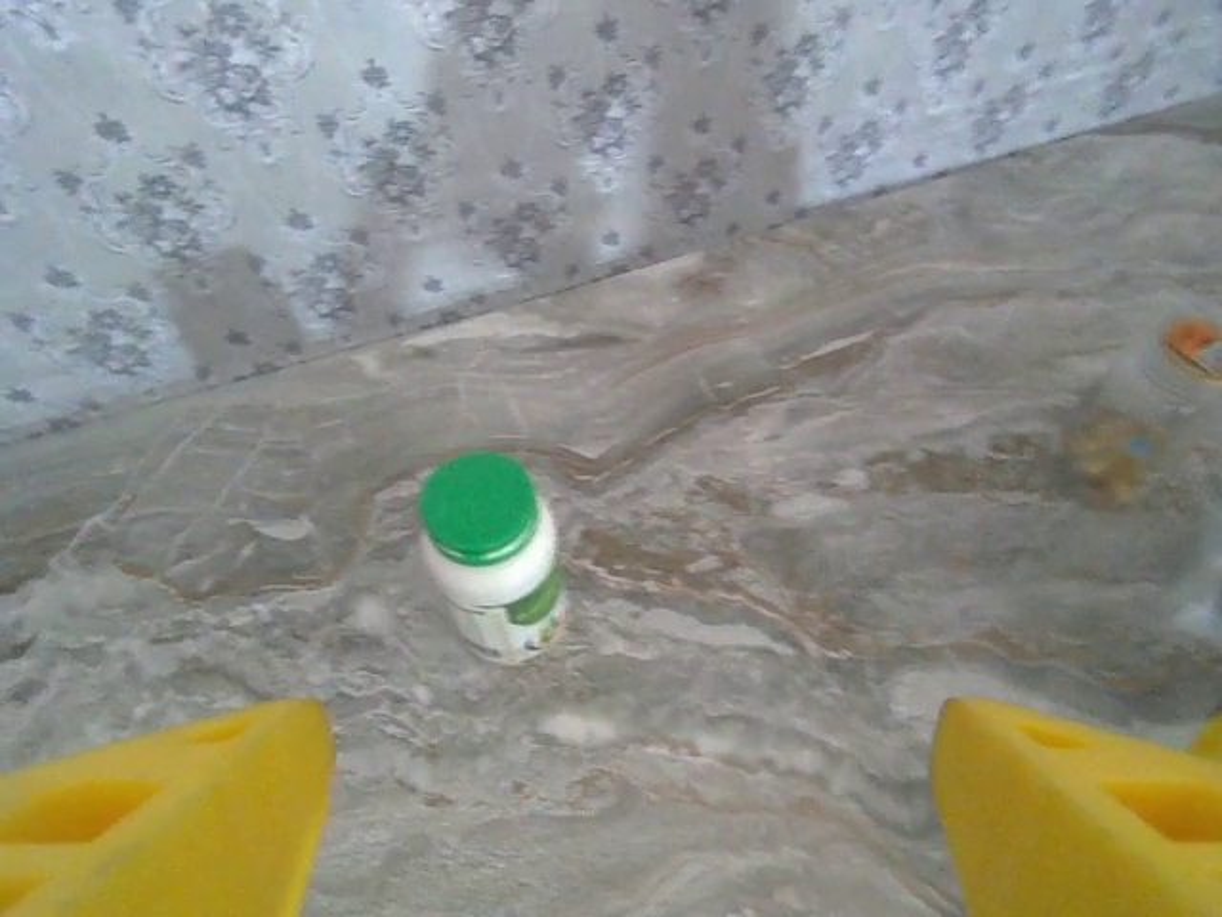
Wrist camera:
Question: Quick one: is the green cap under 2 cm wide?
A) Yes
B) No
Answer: B

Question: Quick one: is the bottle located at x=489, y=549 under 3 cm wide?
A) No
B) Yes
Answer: A

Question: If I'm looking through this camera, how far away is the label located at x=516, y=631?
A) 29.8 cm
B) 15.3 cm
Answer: A

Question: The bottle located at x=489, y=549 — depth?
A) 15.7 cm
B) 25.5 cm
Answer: B

